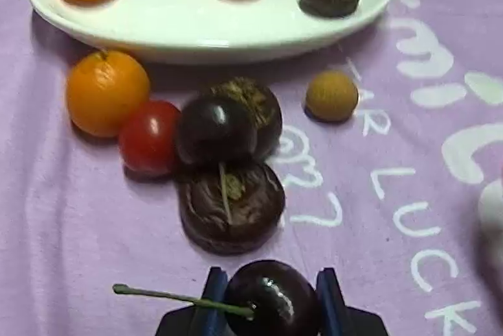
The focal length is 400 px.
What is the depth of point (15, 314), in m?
0.122
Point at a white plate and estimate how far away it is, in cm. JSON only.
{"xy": [164, 15], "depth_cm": 22.6}
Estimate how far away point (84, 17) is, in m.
0.214
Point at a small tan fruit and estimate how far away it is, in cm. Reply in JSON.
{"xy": [333, 97], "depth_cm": 18.7}
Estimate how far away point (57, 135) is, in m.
0.171
